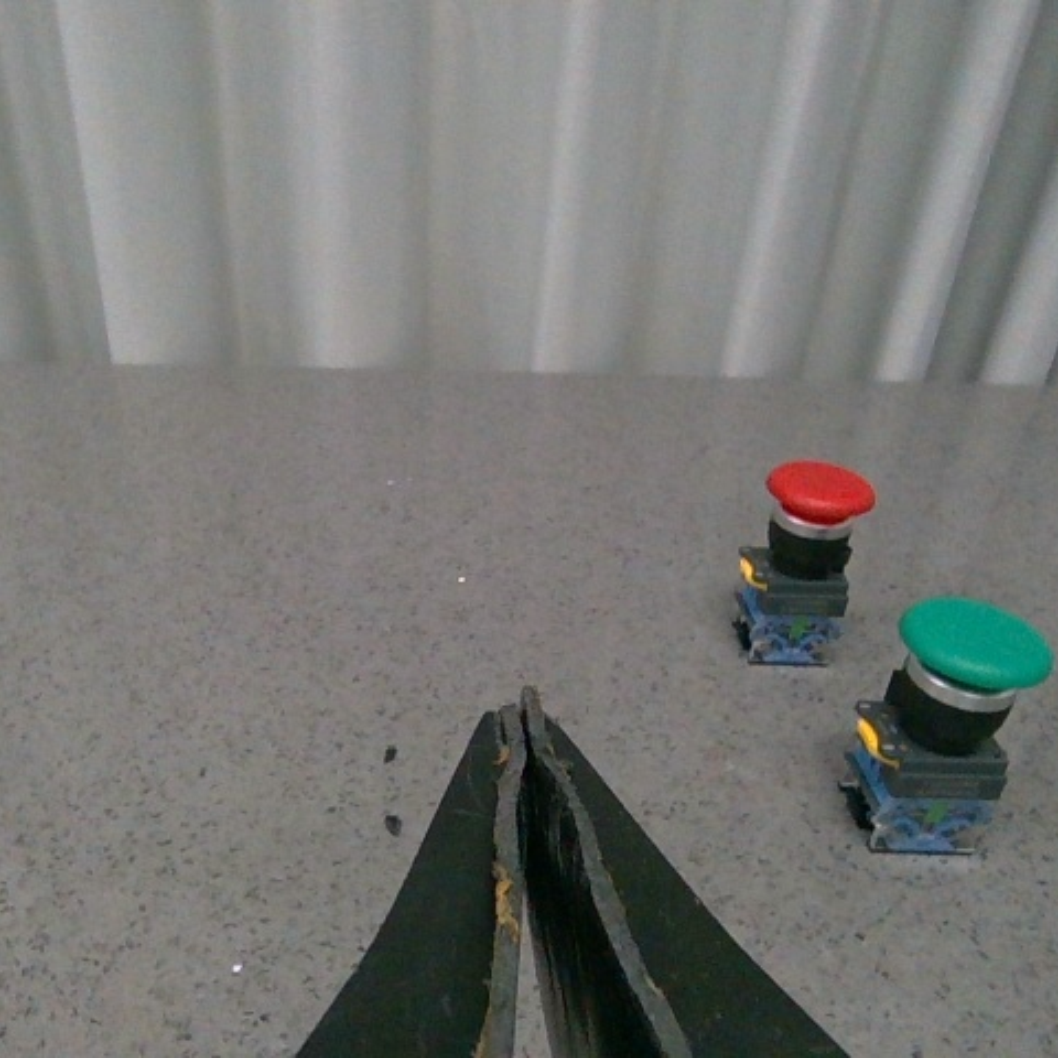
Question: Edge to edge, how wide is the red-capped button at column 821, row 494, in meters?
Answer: 0.036

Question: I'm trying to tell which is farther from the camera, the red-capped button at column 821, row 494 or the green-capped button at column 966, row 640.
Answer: red-capped button

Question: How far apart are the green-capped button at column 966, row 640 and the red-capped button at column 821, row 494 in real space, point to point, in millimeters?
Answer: 89

